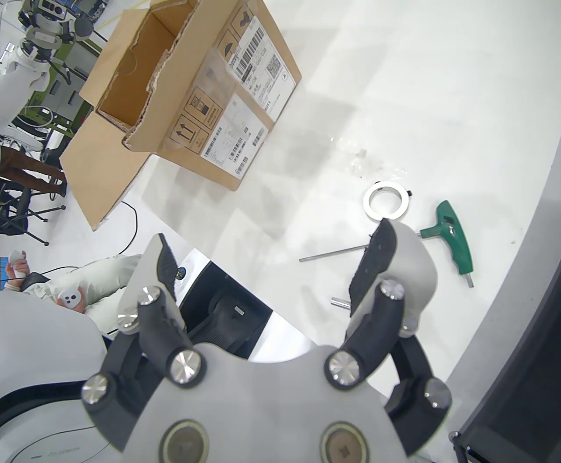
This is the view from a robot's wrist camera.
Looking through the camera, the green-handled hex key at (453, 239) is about 8.2 in away.
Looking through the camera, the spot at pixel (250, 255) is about 13.7 in away.
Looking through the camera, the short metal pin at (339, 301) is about 10.5 in away.
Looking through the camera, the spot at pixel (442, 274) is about 8.6 in away.
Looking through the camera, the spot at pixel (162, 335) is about 2.7 in away.
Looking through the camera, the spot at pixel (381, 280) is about 3.1 in away.
